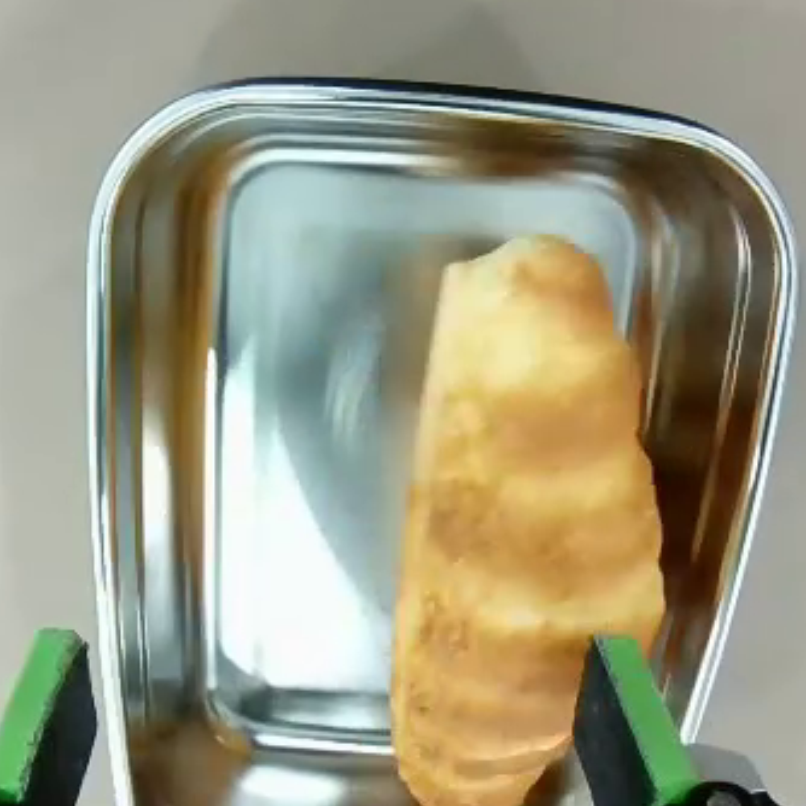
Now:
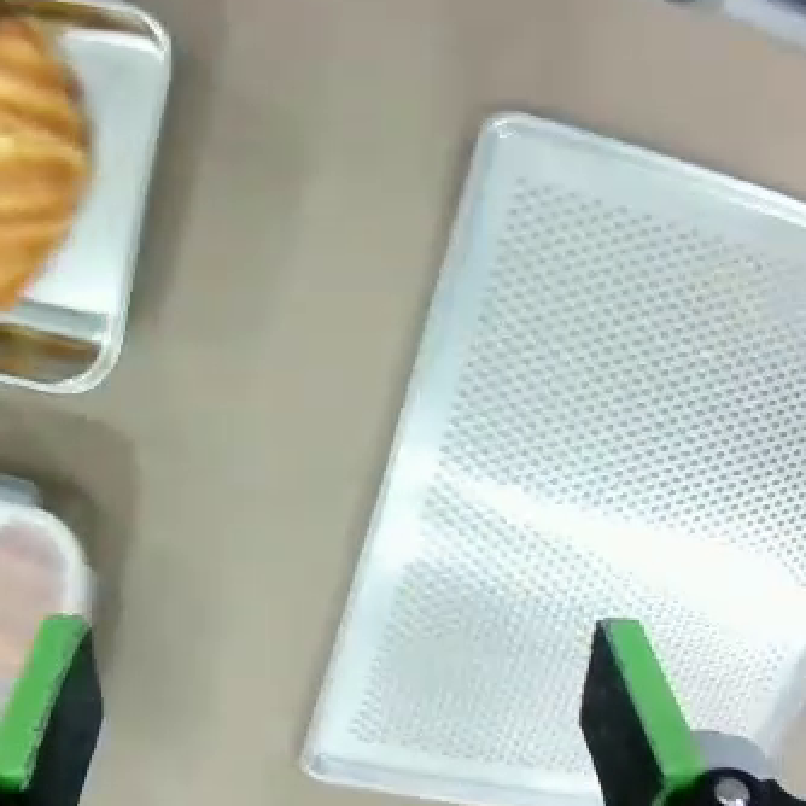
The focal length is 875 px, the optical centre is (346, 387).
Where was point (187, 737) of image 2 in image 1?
out of view
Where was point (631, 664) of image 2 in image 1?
on the gripper
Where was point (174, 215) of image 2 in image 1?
hidden
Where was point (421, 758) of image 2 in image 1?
out of view
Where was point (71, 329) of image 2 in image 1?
hidden
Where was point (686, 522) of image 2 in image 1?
out of view
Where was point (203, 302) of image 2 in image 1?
[725, 648]
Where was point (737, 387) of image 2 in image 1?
out of view
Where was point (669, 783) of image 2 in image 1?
on the gripper
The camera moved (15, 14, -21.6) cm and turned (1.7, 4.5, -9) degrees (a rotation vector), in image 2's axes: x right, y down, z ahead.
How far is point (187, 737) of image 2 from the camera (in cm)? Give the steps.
Match in image 1: out of view, so can't triangulate
Depth ≈ 52.1 cm
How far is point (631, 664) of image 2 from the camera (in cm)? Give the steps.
Match in image 1: it moves with the camera, so can't triangulate
Depth ≈ 11.8 cm
